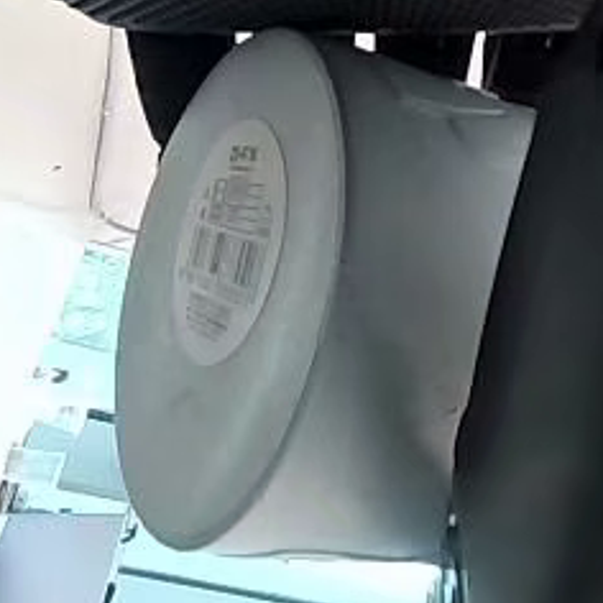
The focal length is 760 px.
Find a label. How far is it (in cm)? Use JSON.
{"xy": [233, 228], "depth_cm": 9.8}
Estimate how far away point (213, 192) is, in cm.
10.5
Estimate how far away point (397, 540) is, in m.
0.092
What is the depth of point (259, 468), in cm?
8.7
